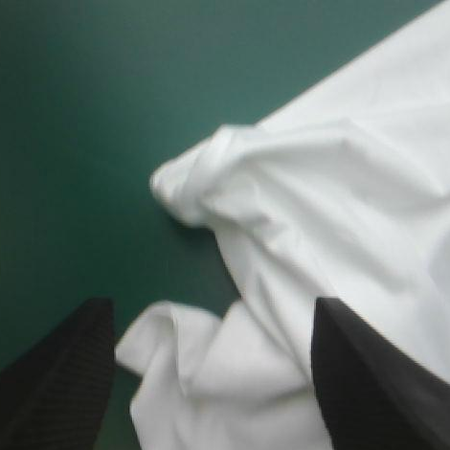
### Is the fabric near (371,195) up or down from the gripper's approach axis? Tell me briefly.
Shift down.

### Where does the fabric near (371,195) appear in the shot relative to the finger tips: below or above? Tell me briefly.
The fabric near (371,195) appears above the finger tips in the shot.

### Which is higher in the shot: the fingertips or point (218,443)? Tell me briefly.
The fingertips are higher in the shot.

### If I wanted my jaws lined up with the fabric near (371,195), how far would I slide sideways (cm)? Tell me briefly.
Something like 9.3 cm to the right.

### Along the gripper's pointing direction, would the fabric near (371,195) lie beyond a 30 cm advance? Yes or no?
No

